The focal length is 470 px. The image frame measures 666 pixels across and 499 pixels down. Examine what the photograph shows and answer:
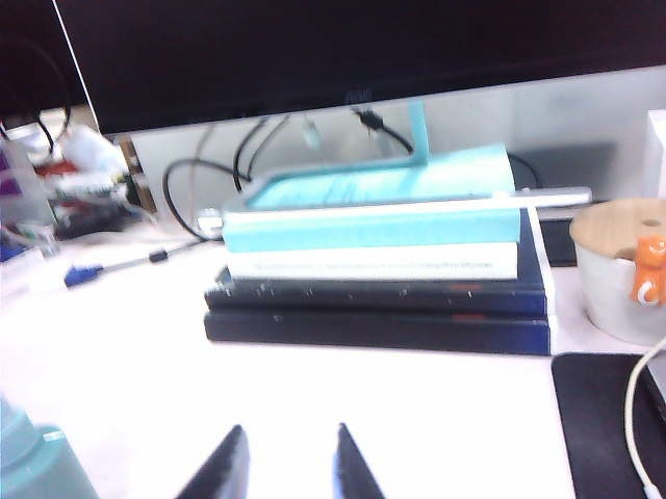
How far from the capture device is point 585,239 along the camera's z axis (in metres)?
0.345

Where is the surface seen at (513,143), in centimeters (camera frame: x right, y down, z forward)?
(20.8, -12.4, 56.6)

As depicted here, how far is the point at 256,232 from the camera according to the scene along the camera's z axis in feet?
1.370

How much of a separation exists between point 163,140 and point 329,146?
249 mm

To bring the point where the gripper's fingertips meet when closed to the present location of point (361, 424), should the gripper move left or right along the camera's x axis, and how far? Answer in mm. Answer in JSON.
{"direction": "right", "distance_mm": 24}

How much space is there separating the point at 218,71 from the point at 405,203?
205 millimetres

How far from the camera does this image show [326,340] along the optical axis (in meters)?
0.399

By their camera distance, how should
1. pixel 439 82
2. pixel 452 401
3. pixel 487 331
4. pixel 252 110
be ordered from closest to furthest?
1. pixel 452 401
2. pixel 487 331
3. pixel 439 82
4. pixel 252 110

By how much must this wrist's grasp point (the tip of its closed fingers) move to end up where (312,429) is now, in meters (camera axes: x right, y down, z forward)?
(-0.009, 0.087, 0.228)

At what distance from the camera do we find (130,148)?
762 millimetres

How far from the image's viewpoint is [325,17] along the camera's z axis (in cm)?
38.4

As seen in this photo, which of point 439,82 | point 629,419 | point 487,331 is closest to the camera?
point 629,419

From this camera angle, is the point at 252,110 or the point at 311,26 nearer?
the point at 311,26

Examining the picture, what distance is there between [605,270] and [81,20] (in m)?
0.484

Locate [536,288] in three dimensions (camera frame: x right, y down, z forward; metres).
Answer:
(0.146, 0.030, 0.350)

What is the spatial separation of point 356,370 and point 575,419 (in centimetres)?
15.4

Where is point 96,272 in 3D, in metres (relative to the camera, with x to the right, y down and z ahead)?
(-0.308, 0.032, 0.603)

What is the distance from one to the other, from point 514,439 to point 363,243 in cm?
18.3

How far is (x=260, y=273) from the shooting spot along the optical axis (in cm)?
42.9

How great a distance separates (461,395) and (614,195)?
37.4cm

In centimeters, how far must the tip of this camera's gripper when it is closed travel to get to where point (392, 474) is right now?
21.5

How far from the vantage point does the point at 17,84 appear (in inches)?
30.51

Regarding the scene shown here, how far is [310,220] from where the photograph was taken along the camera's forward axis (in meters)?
0.408

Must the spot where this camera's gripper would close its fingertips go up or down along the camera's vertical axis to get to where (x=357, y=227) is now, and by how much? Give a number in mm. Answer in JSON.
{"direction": "up", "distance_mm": 55}

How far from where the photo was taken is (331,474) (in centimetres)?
29.0

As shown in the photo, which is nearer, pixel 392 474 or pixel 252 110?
pixel 392 474

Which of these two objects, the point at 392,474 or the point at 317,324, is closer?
the point at 392,474
